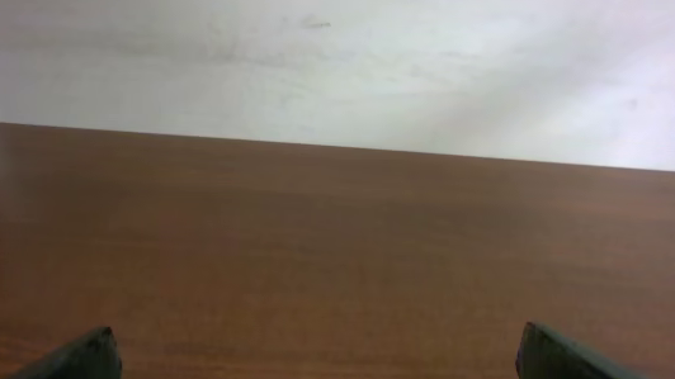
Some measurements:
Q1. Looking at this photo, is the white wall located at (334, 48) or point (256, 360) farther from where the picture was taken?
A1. The white wall located at (334, 48).

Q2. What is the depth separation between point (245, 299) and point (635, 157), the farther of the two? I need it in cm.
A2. 29.5 cm.

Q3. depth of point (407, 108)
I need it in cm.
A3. 60.2 cm.

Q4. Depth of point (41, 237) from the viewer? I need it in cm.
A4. 38.7 cm.

